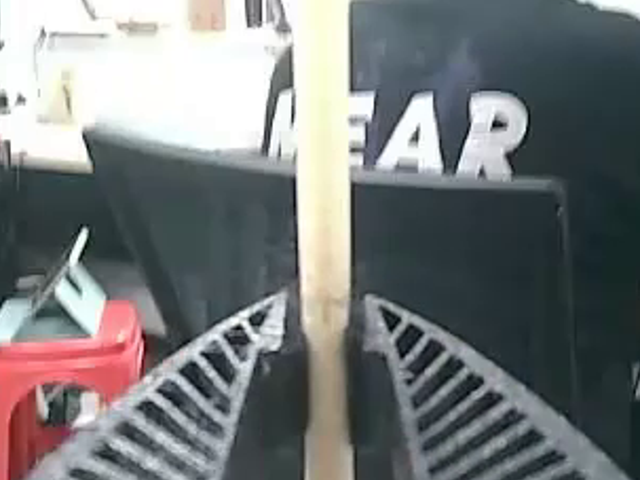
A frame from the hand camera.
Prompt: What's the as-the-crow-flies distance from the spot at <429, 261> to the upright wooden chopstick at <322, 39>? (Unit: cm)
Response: 55.7 cm

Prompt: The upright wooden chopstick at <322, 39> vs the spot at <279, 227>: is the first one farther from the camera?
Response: No

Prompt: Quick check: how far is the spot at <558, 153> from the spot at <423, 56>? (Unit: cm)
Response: 13.6 cm

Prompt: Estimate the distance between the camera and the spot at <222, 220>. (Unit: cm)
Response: 78.1 cm

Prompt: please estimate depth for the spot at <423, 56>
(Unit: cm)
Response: 76.1 cm

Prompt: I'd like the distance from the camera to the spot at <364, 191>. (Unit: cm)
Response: 66.8 cm

